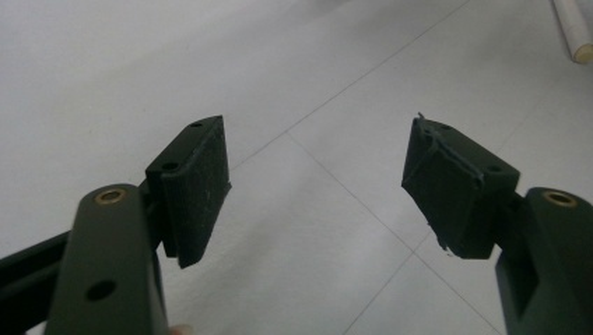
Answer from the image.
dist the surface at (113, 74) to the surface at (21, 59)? 5.7 centimetres
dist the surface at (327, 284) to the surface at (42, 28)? 24.1 centimetres
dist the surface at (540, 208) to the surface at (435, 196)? 2.7 centimetres
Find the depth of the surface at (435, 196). 9.2 centimetres
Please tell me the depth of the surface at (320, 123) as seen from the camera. 17.8 centimetres
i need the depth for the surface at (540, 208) 6.8 centimetres
